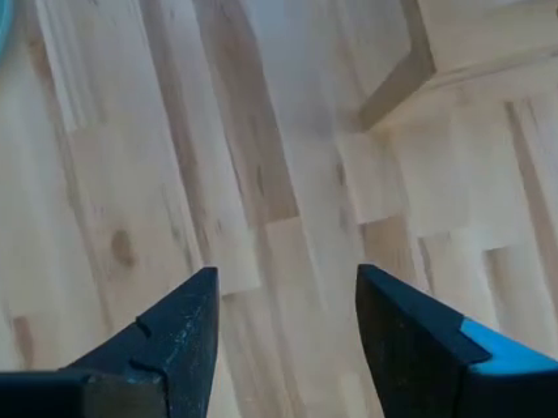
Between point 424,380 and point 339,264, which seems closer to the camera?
point 424,380

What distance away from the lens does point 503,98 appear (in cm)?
35.0

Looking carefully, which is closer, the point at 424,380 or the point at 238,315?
the point at 424,380

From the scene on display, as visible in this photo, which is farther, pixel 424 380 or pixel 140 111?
pixel 140 111

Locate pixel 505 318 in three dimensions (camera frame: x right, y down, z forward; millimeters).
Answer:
(182, 89, 353)

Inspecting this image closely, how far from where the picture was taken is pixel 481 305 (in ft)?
1.159

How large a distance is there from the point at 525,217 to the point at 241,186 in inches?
9.09

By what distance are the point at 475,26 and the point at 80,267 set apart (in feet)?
1.084

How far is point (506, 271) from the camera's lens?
13.88 inches

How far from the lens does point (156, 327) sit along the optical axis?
69 mm

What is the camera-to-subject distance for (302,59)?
351 mm

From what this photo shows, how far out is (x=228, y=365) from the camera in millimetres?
354

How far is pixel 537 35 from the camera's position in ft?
0.598

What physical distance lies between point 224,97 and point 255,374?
234mm

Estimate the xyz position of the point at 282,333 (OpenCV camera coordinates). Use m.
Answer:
(0.003, 0.104, 0.354)

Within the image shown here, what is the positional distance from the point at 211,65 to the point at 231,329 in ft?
0.729

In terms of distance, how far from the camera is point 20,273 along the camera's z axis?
353 mm

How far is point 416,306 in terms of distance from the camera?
8.3 cm

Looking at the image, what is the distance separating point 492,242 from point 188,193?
0.821 feet

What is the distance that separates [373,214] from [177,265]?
0.168 meters

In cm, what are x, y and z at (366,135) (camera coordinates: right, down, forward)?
(7.1, -6.0, 35.2)
